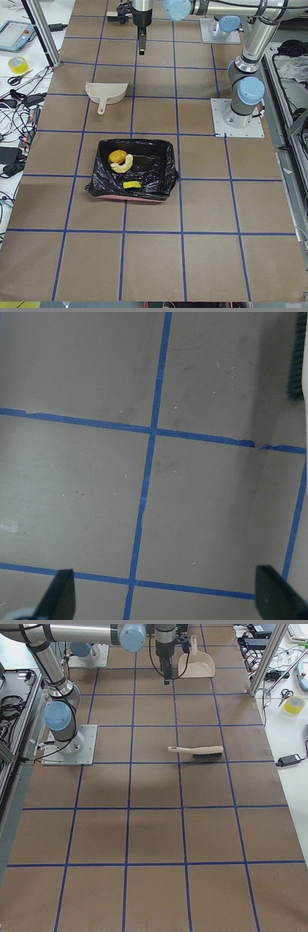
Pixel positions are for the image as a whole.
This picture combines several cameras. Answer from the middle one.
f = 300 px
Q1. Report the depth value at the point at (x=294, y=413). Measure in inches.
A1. 17.7 in

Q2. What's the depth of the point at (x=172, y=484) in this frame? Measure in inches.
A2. 17.9 in

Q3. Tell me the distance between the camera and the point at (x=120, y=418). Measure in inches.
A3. 17.3 in

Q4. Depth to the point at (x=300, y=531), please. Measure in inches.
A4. 18.6 in

